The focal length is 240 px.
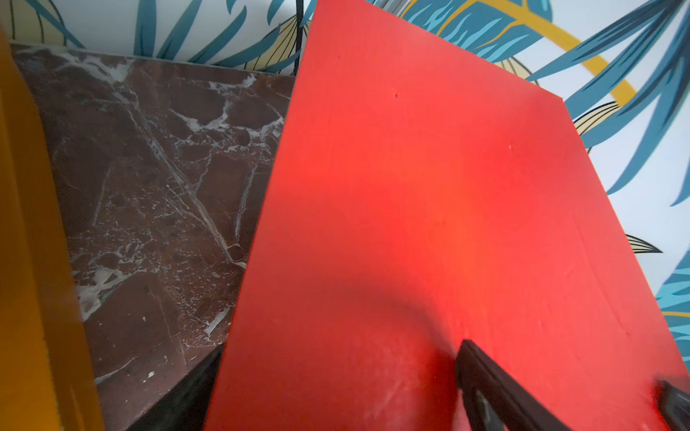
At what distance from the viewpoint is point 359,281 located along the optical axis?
0.10 metres

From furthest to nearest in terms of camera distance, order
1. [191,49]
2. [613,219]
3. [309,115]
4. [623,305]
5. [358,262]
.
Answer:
[191,49] → [613,219] → [623,305] → [309,115] → [358,262]

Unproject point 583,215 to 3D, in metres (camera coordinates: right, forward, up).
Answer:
(0.170, 0.172, -0.001)

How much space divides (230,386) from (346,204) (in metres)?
0.07

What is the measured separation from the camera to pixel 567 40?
30.5cm

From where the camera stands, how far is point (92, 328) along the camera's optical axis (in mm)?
228

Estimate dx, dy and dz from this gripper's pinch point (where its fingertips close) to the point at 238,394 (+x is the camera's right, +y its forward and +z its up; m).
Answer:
(-0.032, -0.021, -0.001)

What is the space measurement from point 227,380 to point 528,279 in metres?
0.15

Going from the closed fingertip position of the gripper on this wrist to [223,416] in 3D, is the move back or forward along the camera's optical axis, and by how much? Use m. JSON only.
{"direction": "back", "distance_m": 0.024}

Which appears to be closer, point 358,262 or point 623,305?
point 358,262

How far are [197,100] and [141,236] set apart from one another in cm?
19.9

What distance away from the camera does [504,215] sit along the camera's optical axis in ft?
0.47

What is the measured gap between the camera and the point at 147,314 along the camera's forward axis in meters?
0.25

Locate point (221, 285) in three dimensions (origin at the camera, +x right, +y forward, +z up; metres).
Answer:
(-0.153, 0.302, -0.084)

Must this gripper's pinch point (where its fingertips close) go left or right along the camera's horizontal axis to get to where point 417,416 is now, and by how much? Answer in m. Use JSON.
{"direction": "right", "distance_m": 0.026}

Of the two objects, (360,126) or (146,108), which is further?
(146,108)

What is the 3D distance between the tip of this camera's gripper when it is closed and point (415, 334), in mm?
29

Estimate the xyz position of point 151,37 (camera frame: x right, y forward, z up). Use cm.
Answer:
(-26.5, 33.1, 22.7)

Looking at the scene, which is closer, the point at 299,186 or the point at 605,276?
the point at 299,186

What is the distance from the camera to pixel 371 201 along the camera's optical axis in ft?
0.38

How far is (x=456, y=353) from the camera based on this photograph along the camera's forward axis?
0.10m

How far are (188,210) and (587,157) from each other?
1.367 feet

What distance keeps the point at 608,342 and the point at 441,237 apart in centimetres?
11.3

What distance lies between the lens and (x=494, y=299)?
11.8cm

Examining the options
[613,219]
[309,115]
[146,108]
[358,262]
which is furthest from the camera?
[146,108]

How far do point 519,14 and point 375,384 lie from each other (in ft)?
1.52

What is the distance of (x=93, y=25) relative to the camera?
292 millimetres
